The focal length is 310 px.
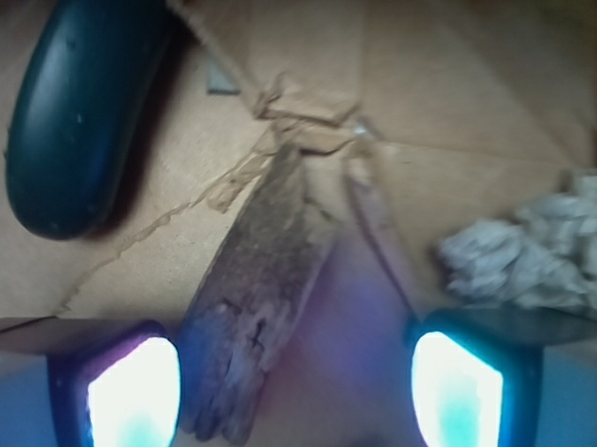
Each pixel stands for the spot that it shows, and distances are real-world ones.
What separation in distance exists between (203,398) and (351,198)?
5.9 centimetres

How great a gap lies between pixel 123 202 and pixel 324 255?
0.05 meters

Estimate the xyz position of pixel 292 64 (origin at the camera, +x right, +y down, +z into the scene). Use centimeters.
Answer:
(-0.1, -3.7, 7.3)

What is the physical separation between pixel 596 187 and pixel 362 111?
5.8 centimetres

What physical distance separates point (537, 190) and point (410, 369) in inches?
2.11

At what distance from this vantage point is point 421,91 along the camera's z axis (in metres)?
0.07

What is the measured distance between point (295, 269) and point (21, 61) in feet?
0.30

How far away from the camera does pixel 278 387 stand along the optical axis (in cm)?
7.4

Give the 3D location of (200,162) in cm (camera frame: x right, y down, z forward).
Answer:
(-2.4, -1.5, 7.5)

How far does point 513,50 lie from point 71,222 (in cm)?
11.3

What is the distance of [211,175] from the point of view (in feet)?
0.25

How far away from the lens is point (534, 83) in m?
0.07

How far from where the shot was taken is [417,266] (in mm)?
75

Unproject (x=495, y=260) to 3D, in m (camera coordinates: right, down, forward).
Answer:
(0.045, 0.008, 0.071)

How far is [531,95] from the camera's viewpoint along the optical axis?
75 mm

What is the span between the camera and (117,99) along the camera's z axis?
0.06 m

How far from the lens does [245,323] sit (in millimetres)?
68

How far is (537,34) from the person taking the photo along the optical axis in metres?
0.07
